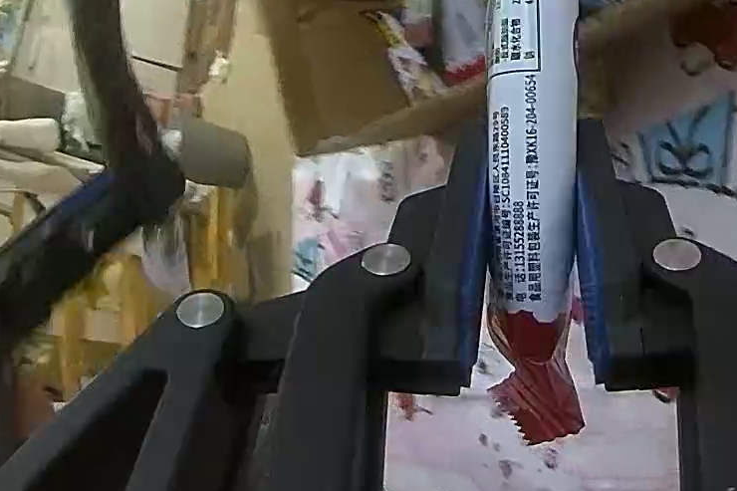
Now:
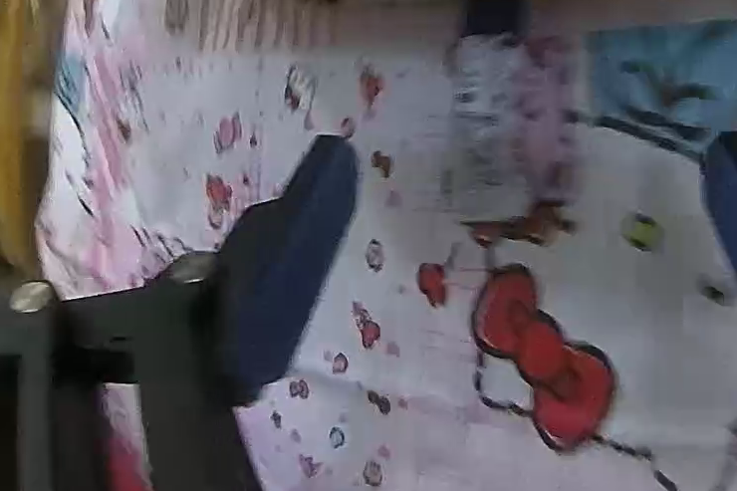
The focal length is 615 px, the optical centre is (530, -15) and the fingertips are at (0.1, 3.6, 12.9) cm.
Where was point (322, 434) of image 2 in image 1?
[514, 439]
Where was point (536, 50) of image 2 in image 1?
[613, 150]
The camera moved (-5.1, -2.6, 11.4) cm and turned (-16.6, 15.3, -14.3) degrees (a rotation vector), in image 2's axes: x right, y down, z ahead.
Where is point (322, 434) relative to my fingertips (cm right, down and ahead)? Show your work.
Same point in image 1: (514, 439)
Lens distortion: noticeable, but triangulation still works here
Corrected for the turn = (514, 439) rotated by (16.6, -15.3, 14.3) degrees = (277, 191)
Disparity in y = 191 − 434 = -243 px
Pixels from centre = 191 − (-15) = 206 px
Depth = (focal length × move down − pixels from centre × move ahead) ÷ disparity = (615 × (-2.6) − 206 × 11.4) ÷ (-243) = (-1599 − 2348.4) ÷ (-243) = -3947.4 ÷ (-243) = 16.2 cm
Right of the camera ≈ -7.3 cm
Down from the camera ≈ 15.6 cm
From the fingertips = (right, down, depth) − fingertips = (-7.3, 15.6, 16.2) − (0.1, 3.6, 12.9) = (-7.4, 12.0, 3.3) cm
Between the fingers? no
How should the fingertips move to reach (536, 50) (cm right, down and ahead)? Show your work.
Same point in image 1: (613, 150)
Lens distortion: small
Corrected for the turn = (613, 150) rotated by (16.6, -15.3, 14.3) degrees = (428, -36)
Disparity in x = 428 − 536 = -108 px
Pixels from centre = 428 − 530 = -102 px
Depth = (focal length × move right − pixels from centre × move ahead) ÷ disparity = (615 × (-5.1) − (-102) × 11.4) ÷ (-108) = (-3136.5 − (-1162.8)) ÷ (-108) = -1973.7 ÷ (-108) = 18.3 cm
Right of the camera = (x − centre x) × depth ÷ focal length = (536 − 530) × 18.3 ÷ 615 = 0.2 cm
Down from the camera = (y − centre y) × depth ÷ focal length = (50 − (-15)) × 18.3 ÷ 615 = 1.9 cm
From the fingertips = (right, down, depth) − fingertips = (0.2, 1.9, 18.3) − (0.1, 3.6, 12.9) = (0.1, -1.7, 5.4) cm
Between the fingers? no
